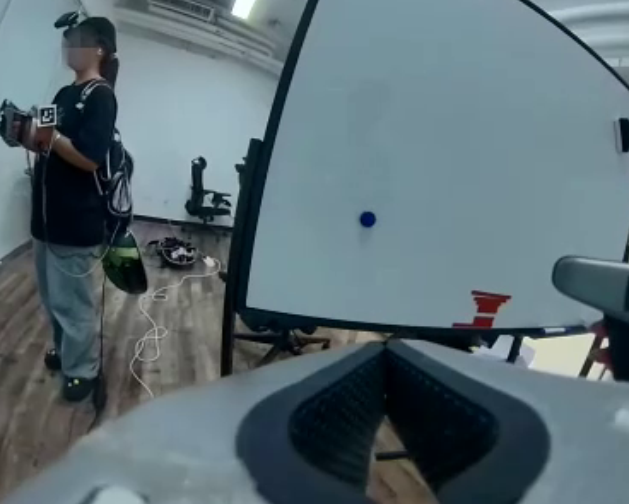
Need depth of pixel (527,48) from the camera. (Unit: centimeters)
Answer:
37.2
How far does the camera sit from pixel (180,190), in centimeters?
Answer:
377.6
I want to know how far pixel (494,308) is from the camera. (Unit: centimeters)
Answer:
55.1
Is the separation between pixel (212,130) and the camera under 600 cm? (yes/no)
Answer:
yes
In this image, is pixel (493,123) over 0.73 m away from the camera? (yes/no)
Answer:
no
